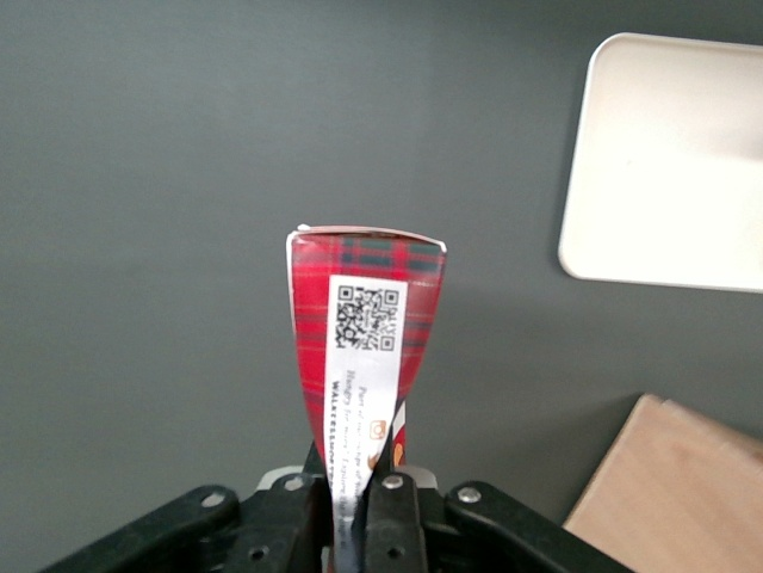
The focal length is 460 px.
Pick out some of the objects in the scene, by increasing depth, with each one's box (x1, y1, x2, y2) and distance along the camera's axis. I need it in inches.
- wooden block: [564, 395, 763, 573]; 18.6 in
- white tray: [559, 33, 763, 291]; 20.8 in

